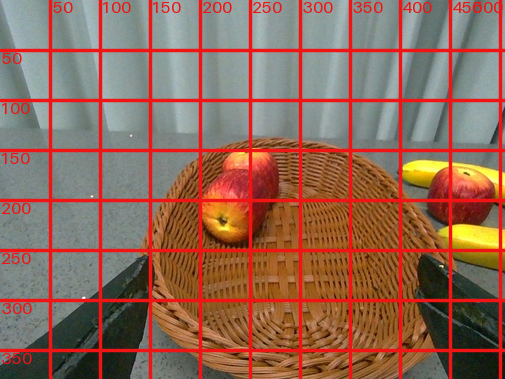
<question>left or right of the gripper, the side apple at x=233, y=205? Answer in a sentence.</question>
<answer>To bring the tool in line with the side apple at x=233, y=205, nudge it left.</answer>
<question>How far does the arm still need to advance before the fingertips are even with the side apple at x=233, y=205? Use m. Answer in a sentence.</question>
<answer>For the fingertips to be even with the side apple at x=233, y=205, the arm must advance 0.172 m.</answer>
